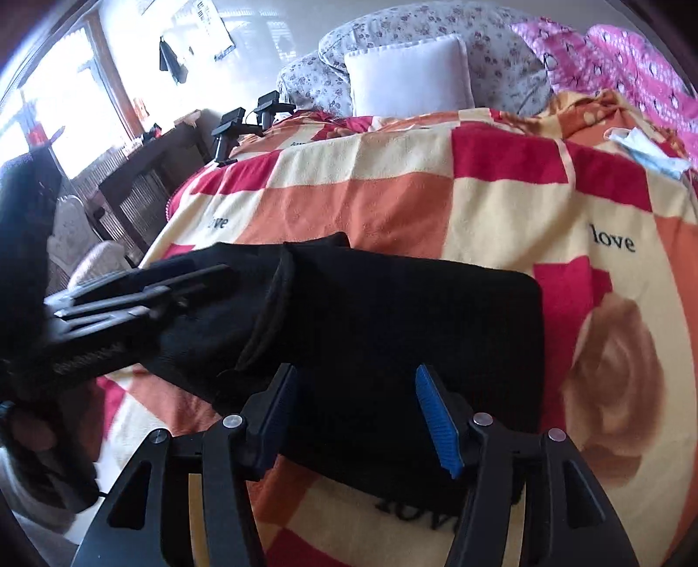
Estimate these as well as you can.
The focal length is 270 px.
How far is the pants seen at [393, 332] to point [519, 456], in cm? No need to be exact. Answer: 8cm
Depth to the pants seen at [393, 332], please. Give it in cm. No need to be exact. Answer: 13cm
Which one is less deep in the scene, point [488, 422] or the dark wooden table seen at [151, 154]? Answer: point [488, 422]
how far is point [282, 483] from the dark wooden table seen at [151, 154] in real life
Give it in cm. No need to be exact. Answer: 191cm
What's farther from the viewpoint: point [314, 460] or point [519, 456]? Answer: point [314, 460]
